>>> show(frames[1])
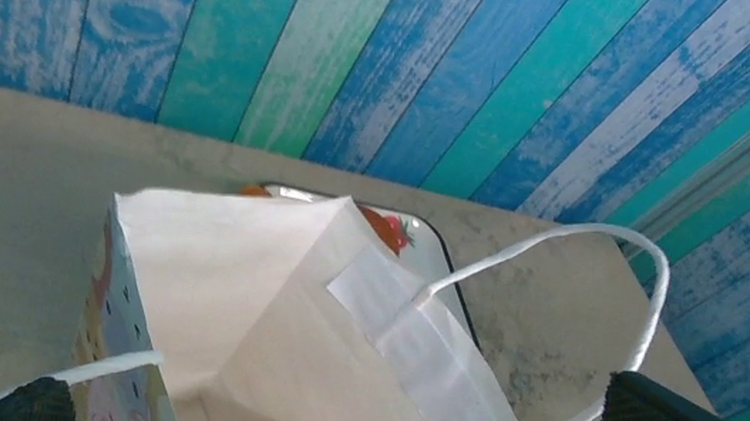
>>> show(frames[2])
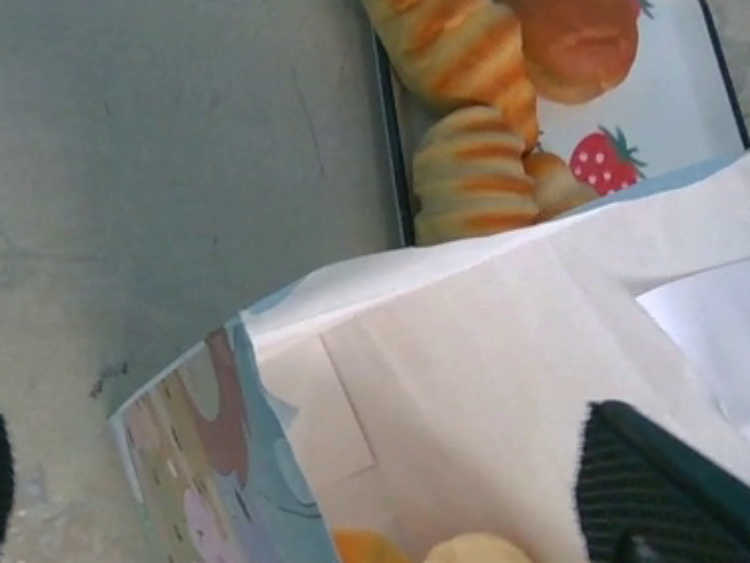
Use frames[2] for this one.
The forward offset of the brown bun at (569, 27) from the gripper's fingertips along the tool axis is 377 millimetres.
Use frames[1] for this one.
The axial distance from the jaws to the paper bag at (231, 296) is 189 millimetres.
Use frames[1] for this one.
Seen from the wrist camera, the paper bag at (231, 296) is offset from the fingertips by 59 millimetres left.
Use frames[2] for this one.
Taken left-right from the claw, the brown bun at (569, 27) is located 162 millimetres right.
